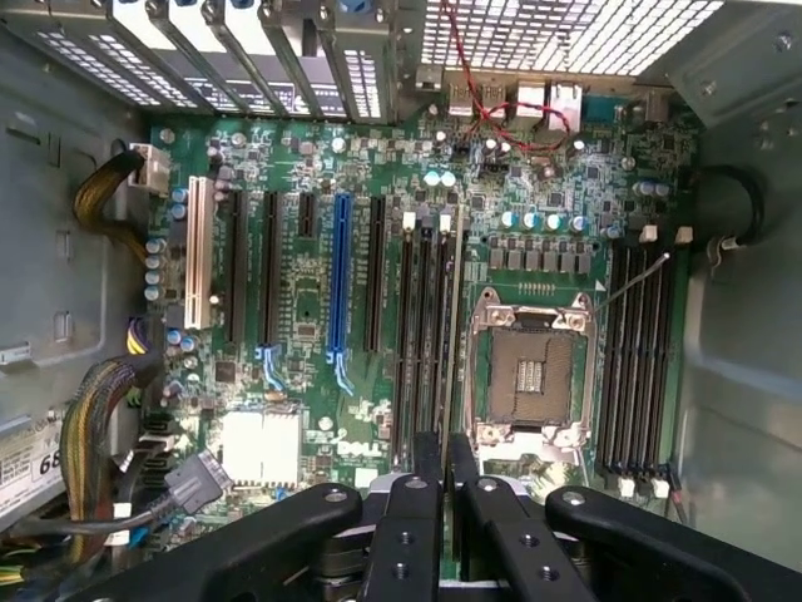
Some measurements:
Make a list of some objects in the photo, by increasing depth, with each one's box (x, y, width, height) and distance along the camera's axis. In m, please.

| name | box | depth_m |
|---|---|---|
| black cable | [11, 494, 164, 43] | 0.216 |
| black yellow cable bundle | [73, 150, 74, 112] | 0.218 |
| black cable | [700, 164, 64, 83] | 0.244 |
| red wire | [441, 0, 129, 153] | 0.248 |
| black yellow cable bundle | [127, 317, 25, 38] | 0.256 |
| black cable | [115, 450, 37, 53] | 0.257 |
| black cable | [133, 317, 15, 24] | 0.262 |
| black cable | [670, 492, 19, 33] | 0.288 |
| green motherboard | [148, 97, 550, 435] | 0.291 |
| metal CPU socket | [489, 329, 85, 97] | 0.293 |

